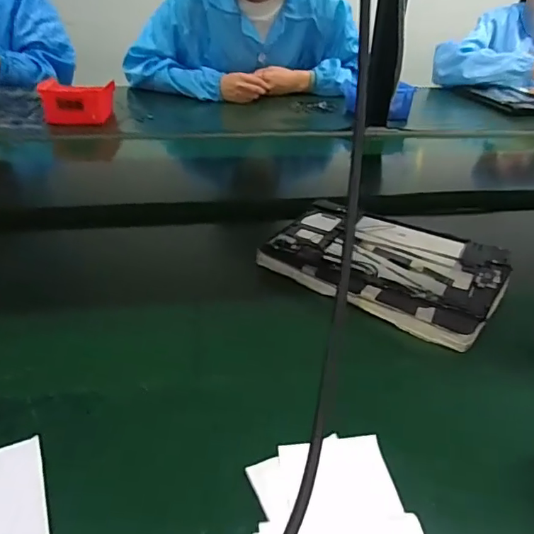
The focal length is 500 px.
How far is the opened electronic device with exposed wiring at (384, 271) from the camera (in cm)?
55.6
